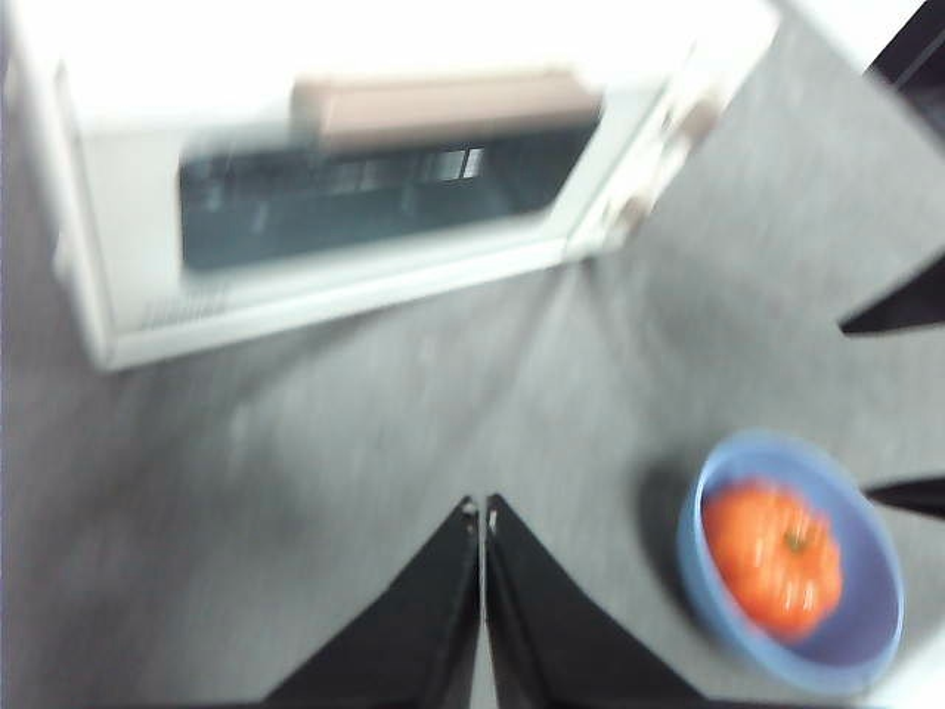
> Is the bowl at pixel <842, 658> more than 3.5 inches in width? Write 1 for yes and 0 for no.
1
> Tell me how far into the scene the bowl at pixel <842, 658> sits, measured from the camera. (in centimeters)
About 37.9 centimeters
